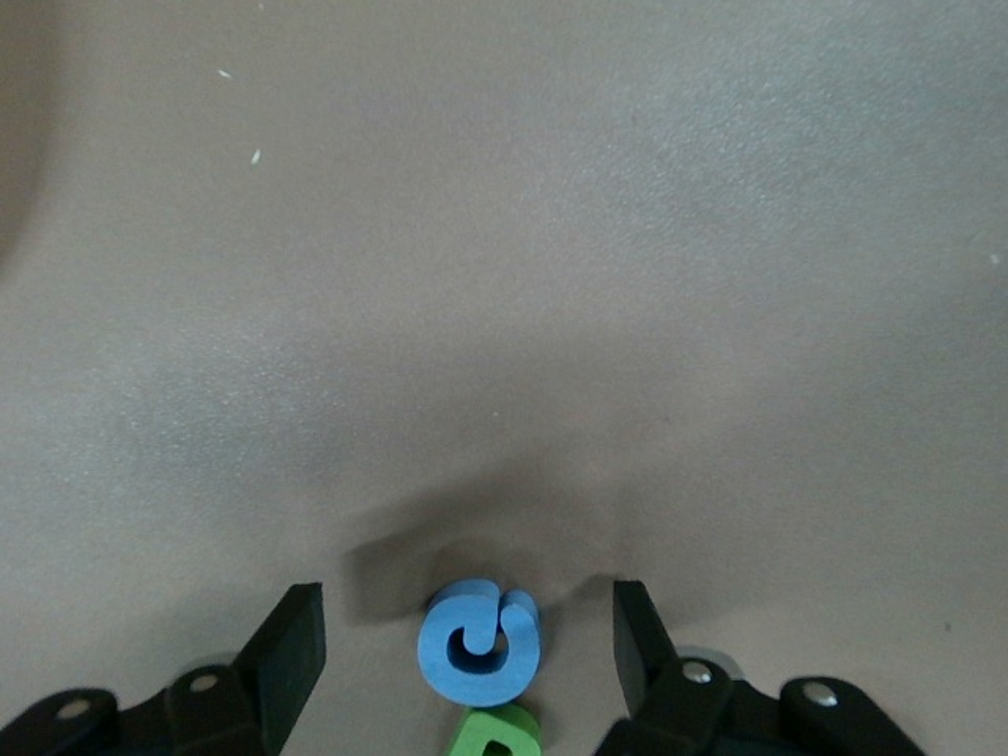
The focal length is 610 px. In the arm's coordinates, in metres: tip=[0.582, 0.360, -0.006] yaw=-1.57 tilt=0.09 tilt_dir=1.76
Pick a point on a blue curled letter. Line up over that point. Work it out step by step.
Blue curled letter: at (478, 643)
Spot straight below the gripper: (467, 602)
Offset right in the image ≈ 0.005 m
Offset up in the image ≈ -0.005 m
Image right, in the arm's axes = (cos(yaw), sin(yaw)) = (cos(-1.57), sin(-1.57)) = (0.001, -1.000)
Image up, in the arm's axes = (-sin(yaw), cos(yaw)) = (1.000, 0.001)
Move = offset right × image right + offset up × image up = 0.005 × (0.001, -1.000) + (-0.005) × (1.000, 0.001) = (-0.005, -0.005) m
Target = tip + move = (0.582, 0.360) + (-0.005, -0.005) = (0.577, 0.355) m
Length of the move = √((-0.005)² + (-0.005)²) = 0.007 m
Lined up already (within 0.02 m)? 0.007 < 0.02, so yes
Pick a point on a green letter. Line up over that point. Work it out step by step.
Green letter: at (503, 733)
Spot straight below the gripper: (467, 602)
Offset right in the image ≈ 0.011 m
Offset up in the image ≈ -0.031 m
Image right, in the arm's axes = (cos(yaw), sin(yaw)) = (cos(-1.57), sin(-1.57)) = (0.001, -1.000)
Image up, in the arm's axes = (-sin(yaw), cos(yaw)) = (1.000, 0.001)
Move = offset right × image right + offset up × image up = 0.011 × (0.001, -1.000) + (-0.031) × (1.000, 0.001) = (-0.031, -0.011) m
Target = tip + move = (0.582, 0.360) + (-0.031, -0.011) = (0.551, 0.349) m
Length of the move = √((-0.031)² + (-0.011)²) = 0.033 m
Lined up already (within 0.02 m)? 0.033 ≥ 0.02, so no
